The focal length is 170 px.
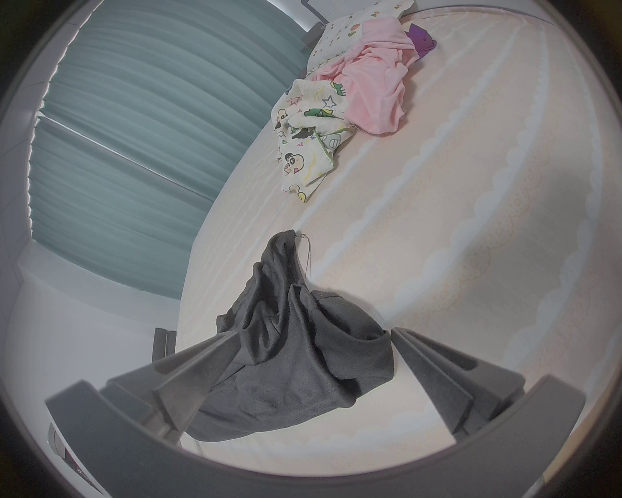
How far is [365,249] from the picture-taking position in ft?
0.472

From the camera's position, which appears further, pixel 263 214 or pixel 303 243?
pixel 263 214

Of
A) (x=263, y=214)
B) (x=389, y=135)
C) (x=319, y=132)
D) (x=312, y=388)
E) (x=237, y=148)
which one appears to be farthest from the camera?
(x=237, y=148)

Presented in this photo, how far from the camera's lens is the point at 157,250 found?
1463mm

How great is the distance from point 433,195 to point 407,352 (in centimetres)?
11.6

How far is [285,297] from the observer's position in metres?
0.165

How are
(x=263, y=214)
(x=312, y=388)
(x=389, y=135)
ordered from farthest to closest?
(x=263, y=214) > (x=389, y=135) > (x=312, y=388)

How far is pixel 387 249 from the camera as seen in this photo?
0.130 meters

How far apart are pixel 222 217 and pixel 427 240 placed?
2.308 ft

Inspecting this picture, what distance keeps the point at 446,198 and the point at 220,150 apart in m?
1.607

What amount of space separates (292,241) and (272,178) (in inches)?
9.26

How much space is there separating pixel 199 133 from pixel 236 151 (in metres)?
0.356

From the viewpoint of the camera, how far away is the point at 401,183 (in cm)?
13.8

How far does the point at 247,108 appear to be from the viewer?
105.8 cm

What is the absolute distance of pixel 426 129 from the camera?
13.3 cm

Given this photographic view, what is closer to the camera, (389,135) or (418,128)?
(418,128)

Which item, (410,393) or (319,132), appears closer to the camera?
(410,393)

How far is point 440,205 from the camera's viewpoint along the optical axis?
108 millimetres

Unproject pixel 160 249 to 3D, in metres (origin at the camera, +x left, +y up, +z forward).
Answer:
(1.656, 0.000, 1.476)

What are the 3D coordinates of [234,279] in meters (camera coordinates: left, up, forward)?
(0.153, -0.061, 0.321)

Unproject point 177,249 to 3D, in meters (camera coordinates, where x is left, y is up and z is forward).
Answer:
(1.470, 0.003, 1.566)

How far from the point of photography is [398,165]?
146 millimetres

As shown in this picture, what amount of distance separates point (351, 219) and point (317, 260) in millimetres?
56
